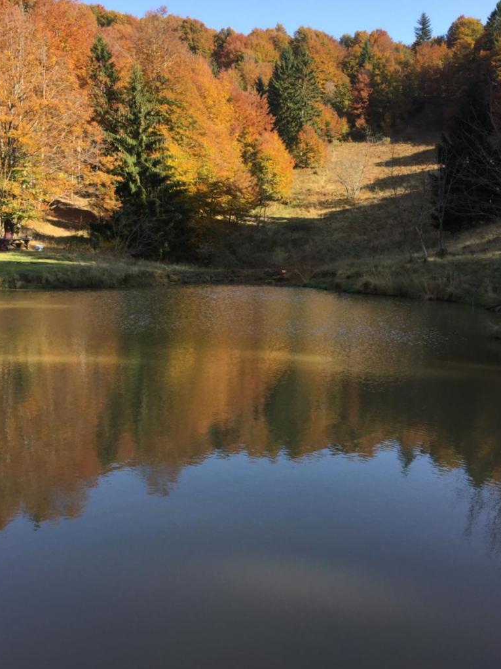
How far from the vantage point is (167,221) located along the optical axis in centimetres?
3562

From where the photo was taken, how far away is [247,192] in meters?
43.0

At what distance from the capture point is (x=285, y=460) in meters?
6.78

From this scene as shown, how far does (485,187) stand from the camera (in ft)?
113

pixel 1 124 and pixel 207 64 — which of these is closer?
pixel 1 124

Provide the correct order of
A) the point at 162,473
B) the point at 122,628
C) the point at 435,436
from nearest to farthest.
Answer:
the point at 122,628 → the point at 162,473 → the point at 435,436

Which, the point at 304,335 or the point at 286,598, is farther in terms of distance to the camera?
the point at 304,335

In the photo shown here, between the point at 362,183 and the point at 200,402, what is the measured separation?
50603 millimetres

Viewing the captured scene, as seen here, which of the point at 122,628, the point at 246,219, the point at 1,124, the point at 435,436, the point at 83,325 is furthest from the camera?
the point at 246,219

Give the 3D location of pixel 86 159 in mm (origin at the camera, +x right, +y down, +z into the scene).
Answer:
(-9006, -9582, 33086)

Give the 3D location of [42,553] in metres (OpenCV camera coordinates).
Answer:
(-1.55, 1.62, 4.53)

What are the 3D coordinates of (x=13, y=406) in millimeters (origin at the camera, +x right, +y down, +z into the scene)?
(-3174, 962, 8130)

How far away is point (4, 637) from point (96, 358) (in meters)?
8.17

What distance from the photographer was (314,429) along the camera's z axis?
26.0 ft

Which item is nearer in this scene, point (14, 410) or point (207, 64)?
point (14, 410)

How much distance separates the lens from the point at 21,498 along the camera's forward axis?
17.8 ft

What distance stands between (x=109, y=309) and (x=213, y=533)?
14313 mm

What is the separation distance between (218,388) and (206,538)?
4935 millimetres

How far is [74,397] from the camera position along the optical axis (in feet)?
28.6

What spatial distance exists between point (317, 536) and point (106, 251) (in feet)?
101

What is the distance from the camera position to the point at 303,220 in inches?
1876

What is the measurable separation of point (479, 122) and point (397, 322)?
23130 millimetres

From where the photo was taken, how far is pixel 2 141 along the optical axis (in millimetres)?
29721
